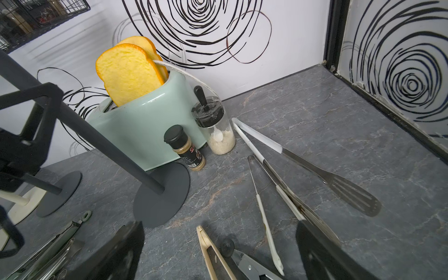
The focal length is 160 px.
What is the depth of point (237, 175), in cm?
31.3
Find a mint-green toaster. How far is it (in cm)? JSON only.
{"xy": [134, 124], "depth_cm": 30.2}
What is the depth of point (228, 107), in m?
0.467
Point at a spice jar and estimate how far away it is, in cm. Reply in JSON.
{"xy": [176, 137], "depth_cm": 28.3}
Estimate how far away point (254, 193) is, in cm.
27.8
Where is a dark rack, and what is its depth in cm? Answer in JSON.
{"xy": [55, 11], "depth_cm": 28.5}
